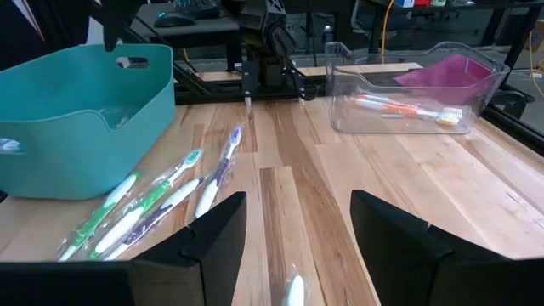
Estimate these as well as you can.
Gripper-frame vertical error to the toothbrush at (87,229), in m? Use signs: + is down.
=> 0.121
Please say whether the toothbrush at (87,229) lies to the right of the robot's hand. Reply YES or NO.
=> NO
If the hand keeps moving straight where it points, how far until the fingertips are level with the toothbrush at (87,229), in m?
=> 0.143
